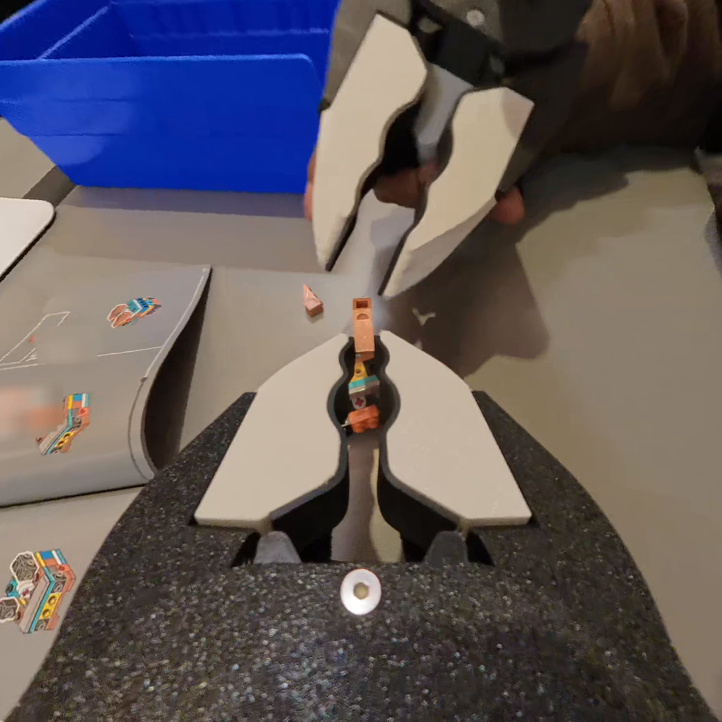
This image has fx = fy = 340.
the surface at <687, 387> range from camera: 192 millimeters
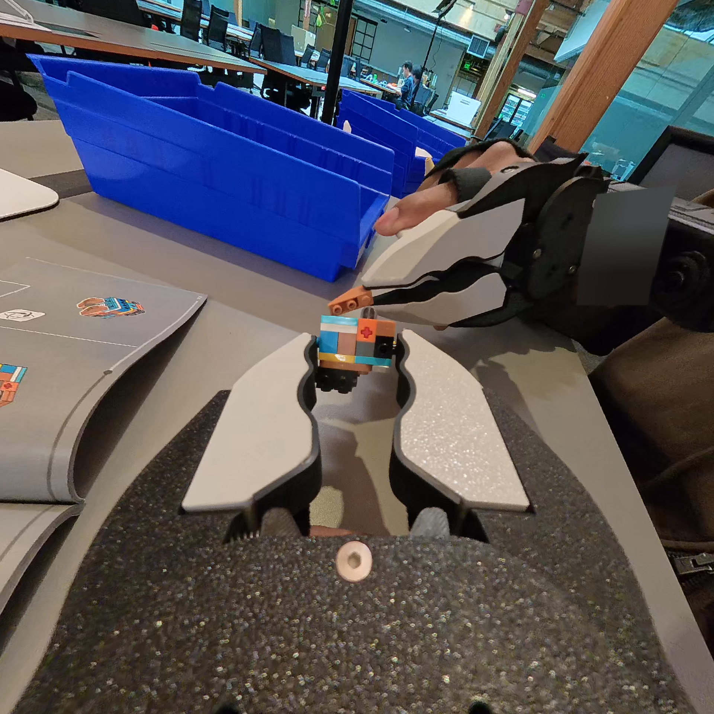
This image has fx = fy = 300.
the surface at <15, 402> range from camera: 121 millimeters
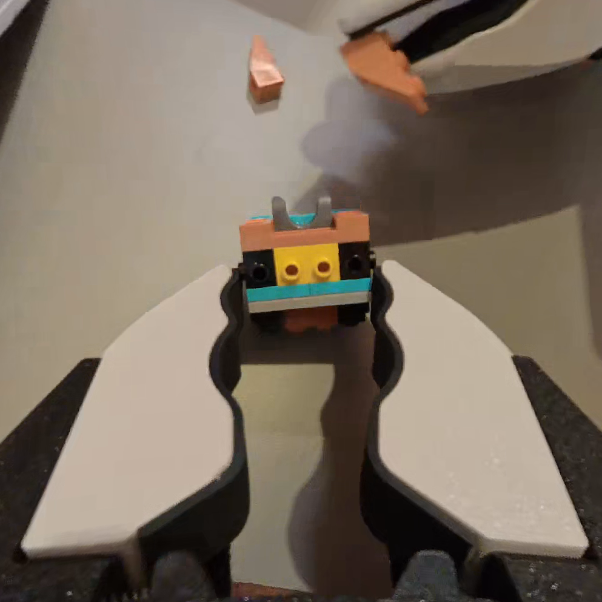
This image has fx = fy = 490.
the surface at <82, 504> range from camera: 67 millimeters
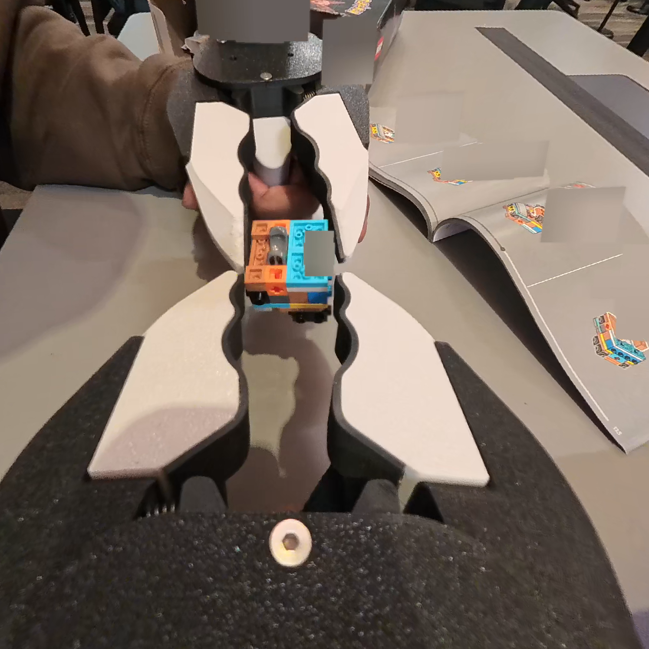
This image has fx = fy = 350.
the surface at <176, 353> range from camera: 85 millimeters
